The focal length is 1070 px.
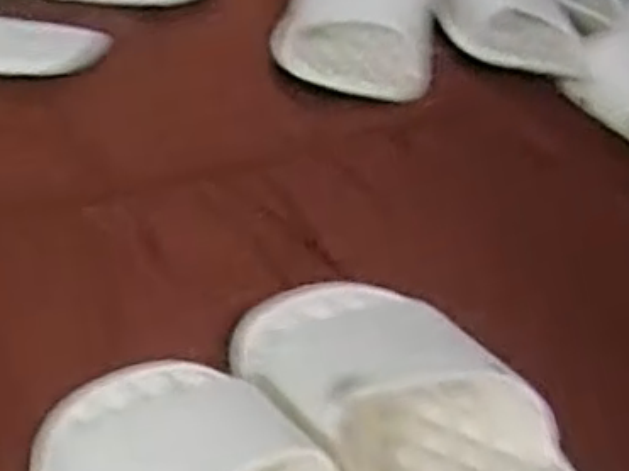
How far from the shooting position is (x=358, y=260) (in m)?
0.591

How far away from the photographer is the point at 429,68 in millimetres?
759

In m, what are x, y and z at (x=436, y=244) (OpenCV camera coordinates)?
(0.068, 0.005, 0.603)

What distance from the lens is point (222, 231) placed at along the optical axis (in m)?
0.589

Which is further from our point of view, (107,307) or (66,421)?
(107,307)

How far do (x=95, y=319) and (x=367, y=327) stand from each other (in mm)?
137

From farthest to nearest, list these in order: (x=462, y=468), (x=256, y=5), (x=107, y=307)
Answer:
(x=256, y=5)
(x=107, y=307)
(x=462, y=468)

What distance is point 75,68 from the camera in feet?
2.434

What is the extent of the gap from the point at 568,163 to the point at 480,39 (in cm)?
15.0

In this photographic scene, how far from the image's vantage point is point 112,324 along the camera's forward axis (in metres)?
0.528

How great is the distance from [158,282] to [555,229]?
22.3 cm

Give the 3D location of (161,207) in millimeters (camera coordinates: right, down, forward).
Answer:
(-85, -16, 595)

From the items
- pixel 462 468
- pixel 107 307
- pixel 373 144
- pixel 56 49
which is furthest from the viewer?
pixel 56 49

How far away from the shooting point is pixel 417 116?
0.704 meters

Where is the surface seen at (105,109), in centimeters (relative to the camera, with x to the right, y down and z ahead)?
(-13.6, -8.2, 69.7)

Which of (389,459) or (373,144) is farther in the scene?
(373,144)

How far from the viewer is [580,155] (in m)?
0.659

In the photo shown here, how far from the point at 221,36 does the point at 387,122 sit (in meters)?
0.158

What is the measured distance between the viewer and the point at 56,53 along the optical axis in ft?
2.441

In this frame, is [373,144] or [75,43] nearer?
[373,144]

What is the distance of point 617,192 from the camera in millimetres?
630

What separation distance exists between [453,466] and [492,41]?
39.9 centimetres

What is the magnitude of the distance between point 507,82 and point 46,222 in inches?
13.73
